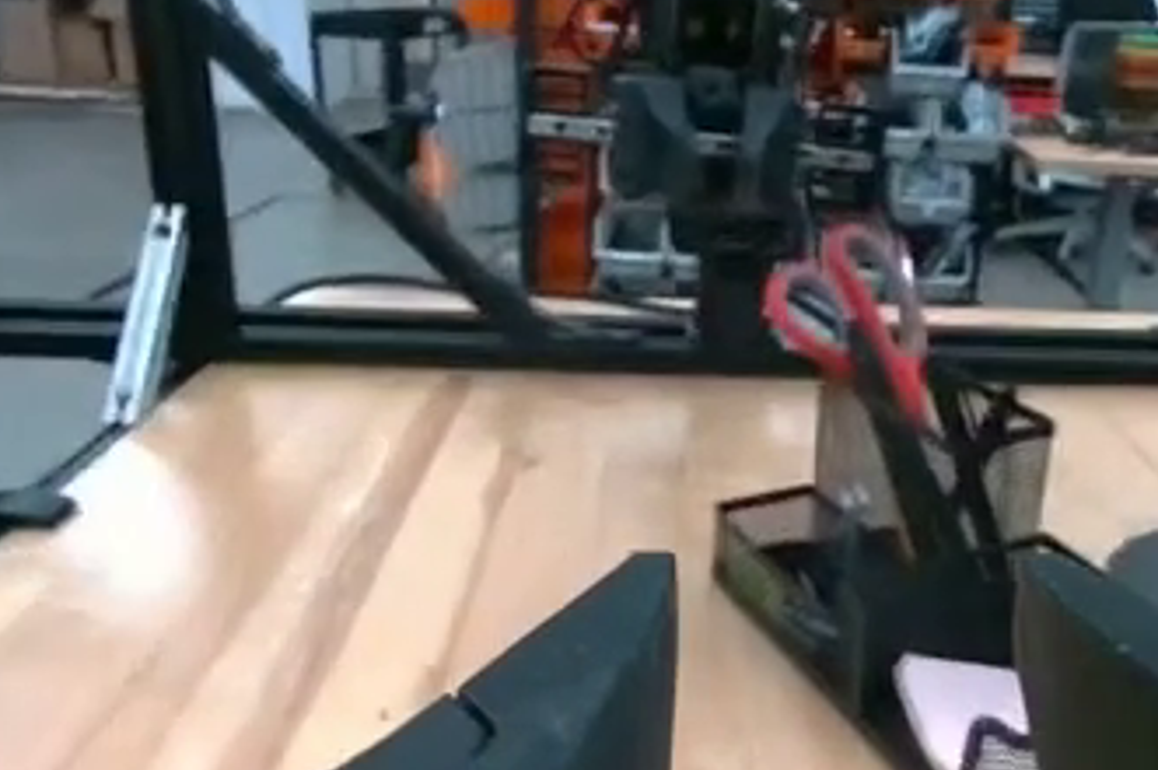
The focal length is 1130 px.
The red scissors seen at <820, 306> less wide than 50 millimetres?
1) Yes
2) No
2) No
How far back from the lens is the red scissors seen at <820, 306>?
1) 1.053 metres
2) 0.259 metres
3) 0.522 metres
3) 0.522 metres
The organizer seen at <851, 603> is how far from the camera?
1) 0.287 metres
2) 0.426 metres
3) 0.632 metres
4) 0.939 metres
2) 0.426 metres
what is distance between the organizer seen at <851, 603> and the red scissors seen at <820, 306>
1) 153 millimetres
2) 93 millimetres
1) 153 millimetres
